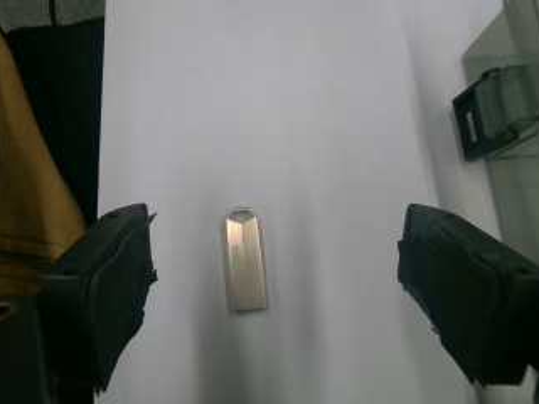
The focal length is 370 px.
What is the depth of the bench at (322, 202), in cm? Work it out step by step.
True size: about 15.6 cm
Edges: (100, 202), (492, 202)
Size in the image = 492 - 100 = 392 px
Depth = focal length * true size / size in the image = 370 * 15.6 / 392 = 14.7 cm
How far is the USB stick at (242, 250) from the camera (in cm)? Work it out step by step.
True size: about 3.9 cm
Edges: (239, 209), (248, 311)
Size in the image = sqrt((248 - 239)^2 + (311 - 209)^2) = 102 px
Depth = focal length * true size / size in the image = 370 * 3.9 / 102 = 14.1 cm
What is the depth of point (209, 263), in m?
0.141
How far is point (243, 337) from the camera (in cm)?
13.5
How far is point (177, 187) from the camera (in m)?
0.147
